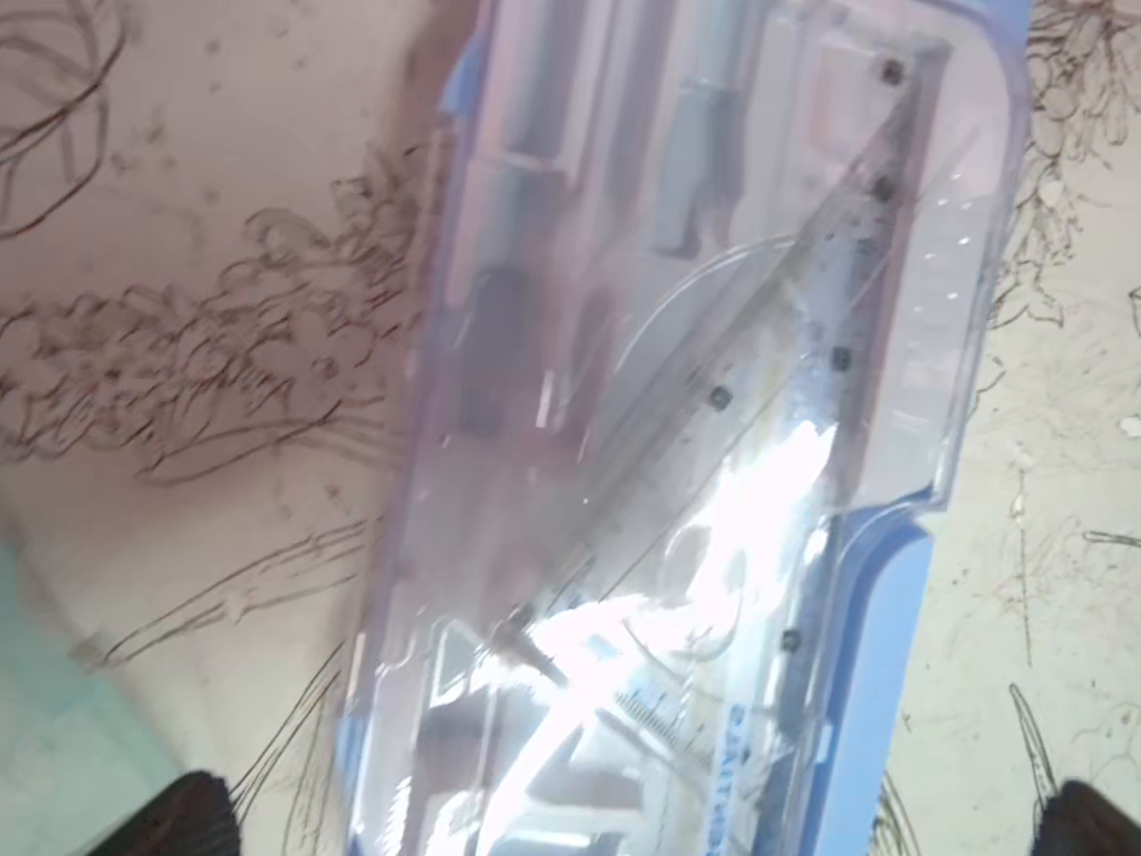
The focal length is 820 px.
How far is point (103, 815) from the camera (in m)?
0.154
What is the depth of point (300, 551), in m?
0.157
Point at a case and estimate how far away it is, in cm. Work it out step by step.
Location: (735, 102)
Opposite edges: (419, 357), (952, 464)
Apparent span = sqrt((952 - 419)^2 + (464 - 357)^2) = 544 px
True span ≈ 10.5 cm
Distance = focal length * true span / apparent span = 820 * 10.5 / 544 = 15.8 cm
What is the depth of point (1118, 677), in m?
0.196
